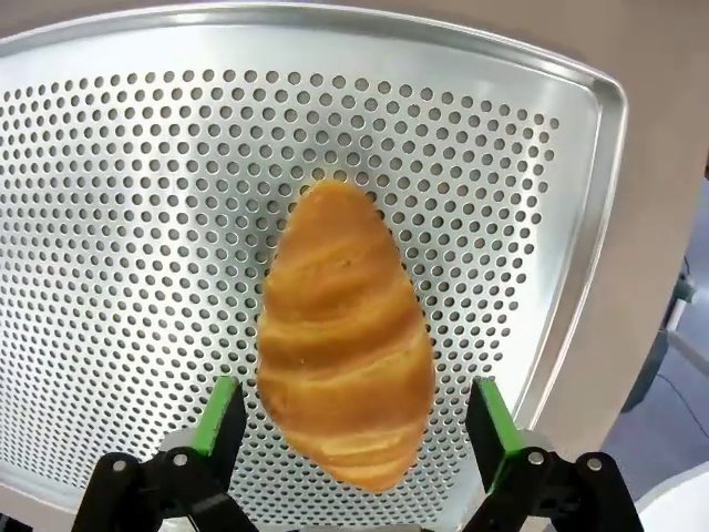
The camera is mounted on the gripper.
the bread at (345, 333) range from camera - 128 millimetres
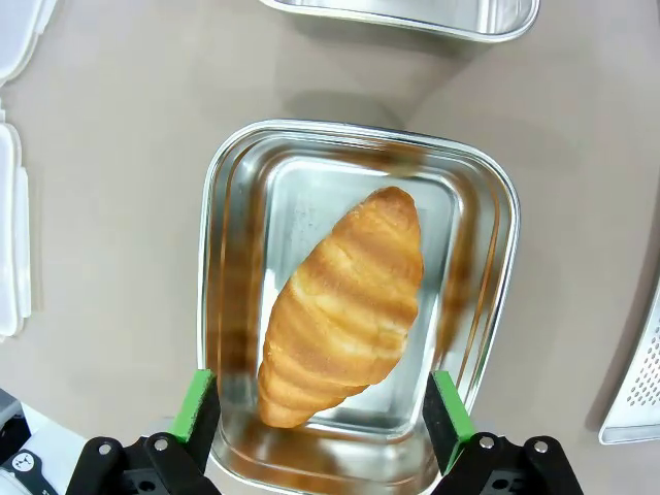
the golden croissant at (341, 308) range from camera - 164 millimetres
